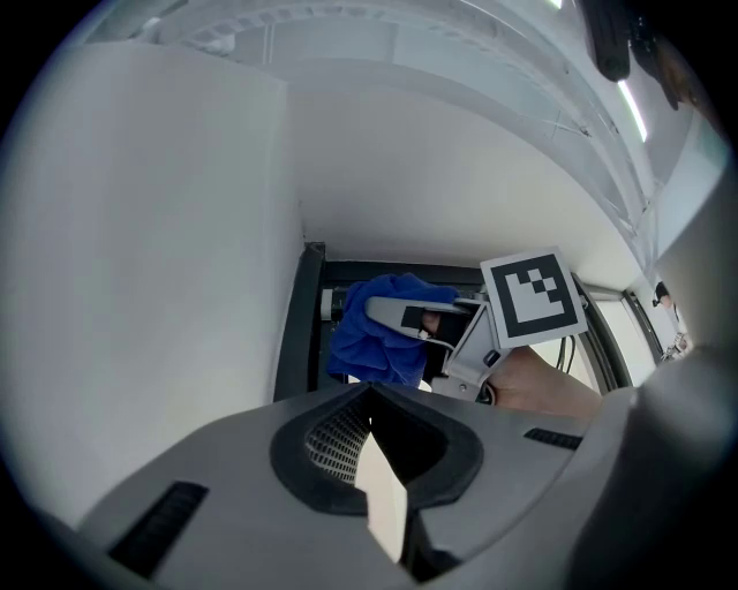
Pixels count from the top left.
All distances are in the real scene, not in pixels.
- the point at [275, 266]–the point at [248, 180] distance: 100 millimetres.
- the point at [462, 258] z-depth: 372 millimetres.
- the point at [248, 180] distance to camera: 109 millimetres.
